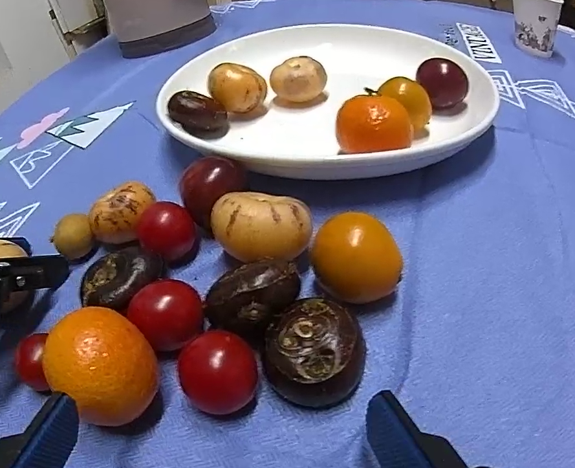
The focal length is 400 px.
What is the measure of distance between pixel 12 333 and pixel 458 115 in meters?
0.328

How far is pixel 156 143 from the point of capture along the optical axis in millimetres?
308

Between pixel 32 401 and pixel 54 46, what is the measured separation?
5.434 feet

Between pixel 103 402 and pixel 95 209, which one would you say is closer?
pixel 103 402

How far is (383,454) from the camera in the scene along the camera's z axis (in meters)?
0.098

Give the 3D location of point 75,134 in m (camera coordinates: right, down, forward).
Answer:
(-0.214, -0.111, 0.362)

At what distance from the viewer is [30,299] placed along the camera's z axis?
0.652ft

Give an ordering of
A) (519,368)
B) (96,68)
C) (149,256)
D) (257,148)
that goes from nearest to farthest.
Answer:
(519,368) < (149,256) < (257,148) < (96,68)

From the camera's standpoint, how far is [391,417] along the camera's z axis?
96 mm

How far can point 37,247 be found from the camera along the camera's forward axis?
234 mm

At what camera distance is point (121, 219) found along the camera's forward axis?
0.202 meters

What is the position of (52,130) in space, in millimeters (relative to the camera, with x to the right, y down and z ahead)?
(-259, -127, 384)

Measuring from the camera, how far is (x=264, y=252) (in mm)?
169

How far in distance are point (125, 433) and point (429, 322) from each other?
136mm

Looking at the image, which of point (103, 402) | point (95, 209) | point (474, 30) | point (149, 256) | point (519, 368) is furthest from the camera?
point (474, 30)

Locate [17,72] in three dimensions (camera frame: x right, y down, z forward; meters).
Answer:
(-0.988, -0.673, 1.182)

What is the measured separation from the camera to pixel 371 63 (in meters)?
0.350

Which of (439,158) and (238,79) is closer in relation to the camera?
(439,158)

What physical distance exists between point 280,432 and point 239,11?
66.7 centimetres

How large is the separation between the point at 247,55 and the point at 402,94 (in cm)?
19.0

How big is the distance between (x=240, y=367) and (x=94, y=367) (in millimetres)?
51

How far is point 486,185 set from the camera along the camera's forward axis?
0.731 feet
